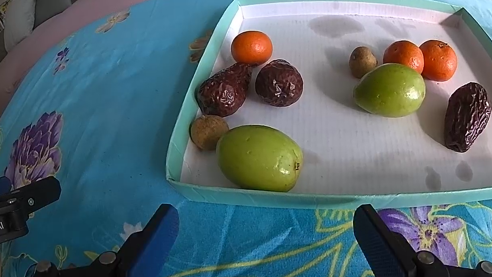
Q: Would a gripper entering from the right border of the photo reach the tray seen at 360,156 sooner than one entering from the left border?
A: yes
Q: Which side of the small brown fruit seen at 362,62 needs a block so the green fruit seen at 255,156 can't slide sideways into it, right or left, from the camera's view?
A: left
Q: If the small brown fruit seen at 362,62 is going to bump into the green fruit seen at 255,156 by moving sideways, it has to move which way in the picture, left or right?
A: left
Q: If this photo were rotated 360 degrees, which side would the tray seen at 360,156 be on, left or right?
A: right
